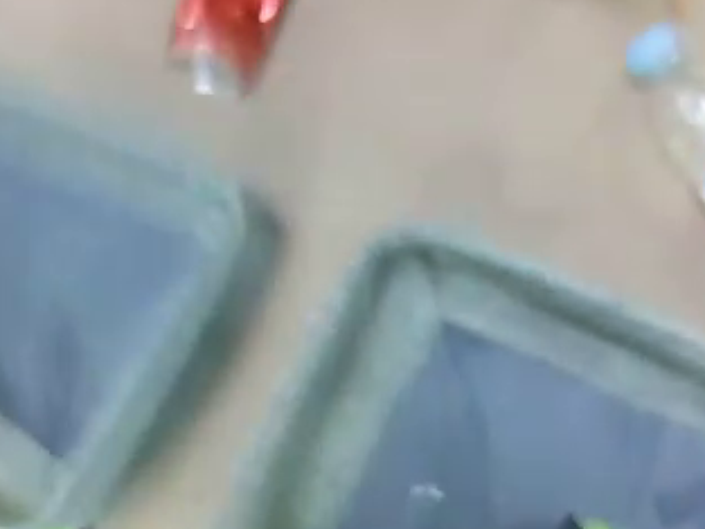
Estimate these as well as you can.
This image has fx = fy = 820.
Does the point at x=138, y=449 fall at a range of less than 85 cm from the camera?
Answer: yes
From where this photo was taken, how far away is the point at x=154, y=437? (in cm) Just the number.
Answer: 43.1
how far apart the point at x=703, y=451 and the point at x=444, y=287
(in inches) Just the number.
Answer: 6.6
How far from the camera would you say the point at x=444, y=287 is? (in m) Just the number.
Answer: 0.442
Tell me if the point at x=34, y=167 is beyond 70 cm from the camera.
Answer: no
